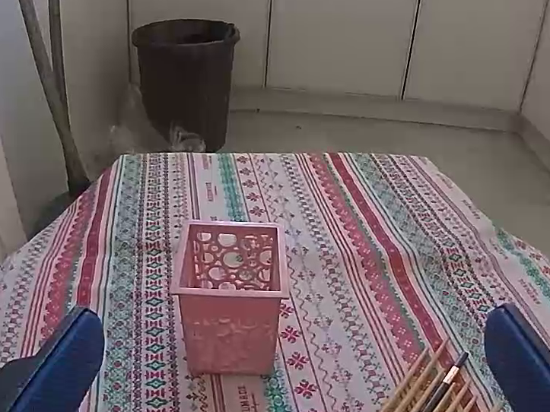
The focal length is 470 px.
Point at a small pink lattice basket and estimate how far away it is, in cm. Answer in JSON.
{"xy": [230, 272], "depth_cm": 36.1}
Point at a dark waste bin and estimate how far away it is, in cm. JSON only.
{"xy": [184, 59], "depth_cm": 97.5}
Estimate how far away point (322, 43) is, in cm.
125.6
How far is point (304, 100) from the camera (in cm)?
135.2
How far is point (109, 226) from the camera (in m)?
0.486
